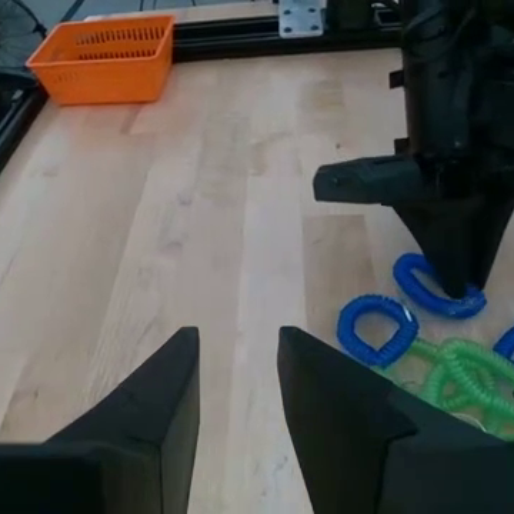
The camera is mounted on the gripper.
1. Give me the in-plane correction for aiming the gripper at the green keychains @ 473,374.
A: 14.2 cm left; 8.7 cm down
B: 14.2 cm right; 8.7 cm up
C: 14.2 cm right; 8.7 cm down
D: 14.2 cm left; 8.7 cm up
C
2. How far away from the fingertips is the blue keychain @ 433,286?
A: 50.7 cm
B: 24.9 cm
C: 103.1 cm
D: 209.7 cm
B
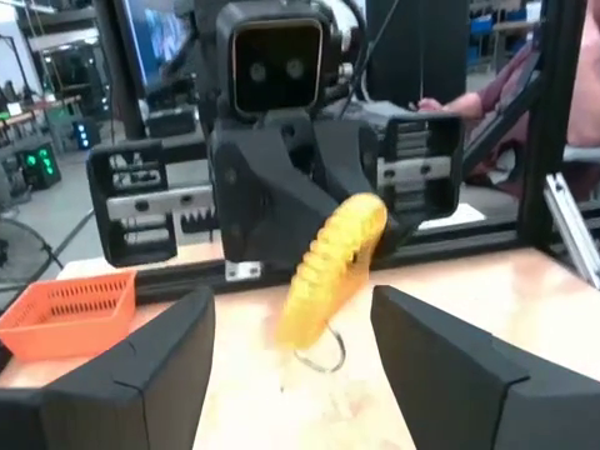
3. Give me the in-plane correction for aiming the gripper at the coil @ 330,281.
1.1 cm right; 0.5 cm up.
